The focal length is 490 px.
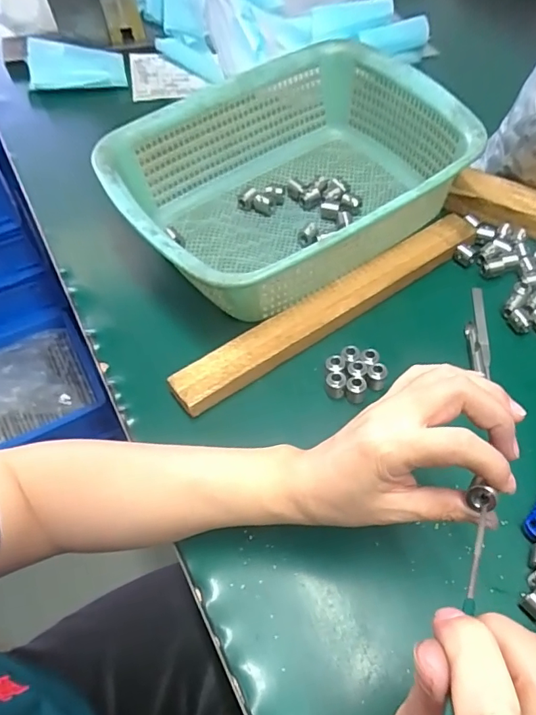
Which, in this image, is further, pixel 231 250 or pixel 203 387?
pixel 231 250

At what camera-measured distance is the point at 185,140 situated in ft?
1.75

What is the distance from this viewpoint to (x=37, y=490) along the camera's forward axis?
1.034ft

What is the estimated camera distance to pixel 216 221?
1.758ft

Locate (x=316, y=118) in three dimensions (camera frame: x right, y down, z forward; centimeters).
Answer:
(6.0, -23.3, 59.1)

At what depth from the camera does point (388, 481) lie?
236mm

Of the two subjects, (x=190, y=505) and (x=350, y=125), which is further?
(x=350, y=125)

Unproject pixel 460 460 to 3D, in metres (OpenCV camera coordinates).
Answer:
(0.090, 0.049, 0.211)

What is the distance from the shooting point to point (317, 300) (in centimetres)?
44.6

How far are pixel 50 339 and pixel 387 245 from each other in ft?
3.20

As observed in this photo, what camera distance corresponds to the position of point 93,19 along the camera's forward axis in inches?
29.33

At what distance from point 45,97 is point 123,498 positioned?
1.872 feet

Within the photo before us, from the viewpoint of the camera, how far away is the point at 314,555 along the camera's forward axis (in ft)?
1.02

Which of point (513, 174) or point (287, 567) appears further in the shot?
point (513, 174)

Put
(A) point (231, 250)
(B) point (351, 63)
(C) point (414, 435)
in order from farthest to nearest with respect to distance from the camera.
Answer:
(B) point (351, 63)
(A) point (231, 250)
(C) point (414, 435)

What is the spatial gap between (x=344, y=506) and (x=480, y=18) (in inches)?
41.07

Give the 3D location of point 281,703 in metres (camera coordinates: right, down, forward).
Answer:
(0.007, 0.211, 0.253)

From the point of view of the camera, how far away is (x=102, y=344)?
1.481ft

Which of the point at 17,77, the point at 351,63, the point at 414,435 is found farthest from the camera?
the point at 17,77

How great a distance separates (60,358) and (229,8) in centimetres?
74.0

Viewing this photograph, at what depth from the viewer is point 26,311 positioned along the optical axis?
3.997ft

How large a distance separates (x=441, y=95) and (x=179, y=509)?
1.425ft

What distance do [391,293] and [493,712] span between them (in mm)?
386
